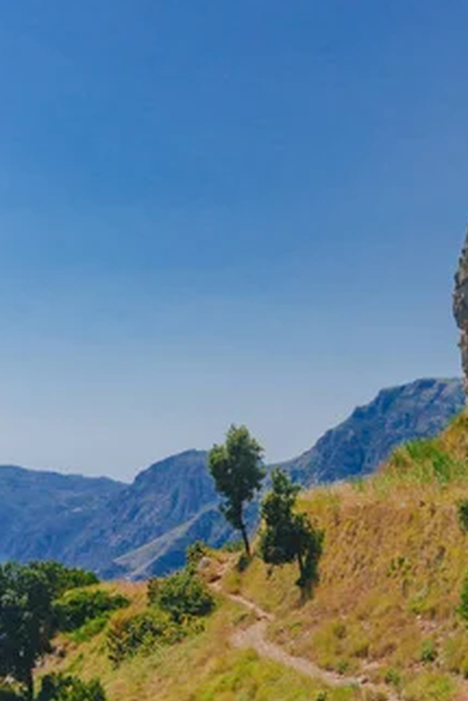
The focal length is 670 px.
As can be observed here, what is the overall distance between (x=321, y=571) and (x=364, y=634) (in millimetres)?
8429

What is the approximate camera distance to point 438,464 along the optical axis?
2952 cm

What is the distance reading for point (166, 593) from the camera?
3834 centimetres

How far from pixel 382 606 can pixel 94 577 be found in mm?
36315

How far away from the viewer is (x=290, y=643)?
2588cm

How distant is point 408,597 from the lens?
2219 cm

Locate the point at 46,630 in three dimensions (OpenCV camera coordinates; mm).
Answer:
(-10980, 16605, 39080)

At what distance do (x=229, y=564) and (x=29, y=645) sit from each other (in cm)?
1268

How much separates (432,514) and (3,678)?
28.1 m

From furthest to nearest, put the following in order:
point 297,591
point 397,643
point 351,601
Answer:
point 297,591, point 351,601, point 397,643

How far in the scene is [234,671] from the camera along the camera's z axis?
24440 mm

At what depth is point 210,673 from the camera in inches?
1013

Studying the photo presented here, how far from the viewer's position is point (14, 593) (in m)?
38.5

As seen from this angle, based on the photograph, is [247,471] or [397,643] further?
[247,471]

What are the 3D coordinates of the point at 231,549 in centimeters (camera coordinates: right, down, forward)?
(-12, 1443, 4714)

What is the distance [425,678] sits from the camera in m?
16.7

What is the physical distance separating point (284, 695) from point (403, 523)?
9.14 meters

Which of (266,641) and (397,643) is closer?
(397,643)

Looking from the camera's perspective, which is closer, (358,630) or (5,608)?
(358,630)

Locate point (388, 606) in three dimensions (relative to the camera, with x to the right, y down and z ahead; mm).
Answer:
(5485, 9115, 22616)

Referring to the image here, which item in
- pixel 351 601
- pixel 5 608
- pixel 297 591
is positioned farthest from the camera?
pixel 5 608

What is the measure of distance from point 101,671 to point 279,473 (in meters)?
14.1

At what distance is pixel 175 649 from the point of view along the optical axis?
102ft
